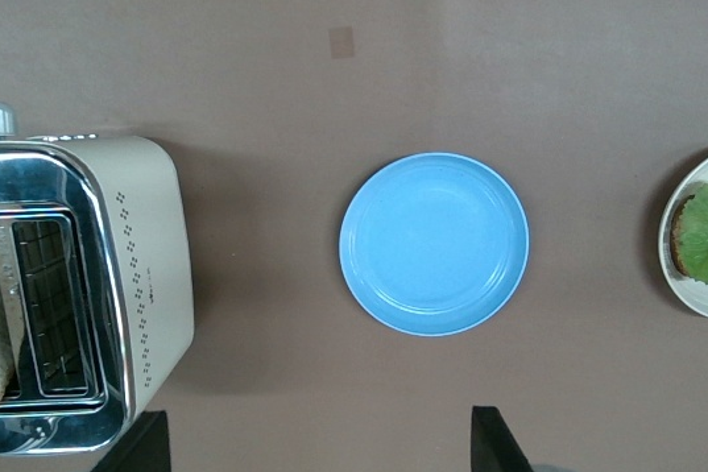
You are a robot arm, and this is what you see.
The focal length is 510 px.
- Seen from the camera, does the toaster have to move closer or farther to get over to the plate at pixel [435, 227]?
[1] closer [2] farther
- 2
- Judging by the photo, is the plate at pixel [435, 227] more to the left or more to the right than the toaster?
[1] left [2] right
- 2
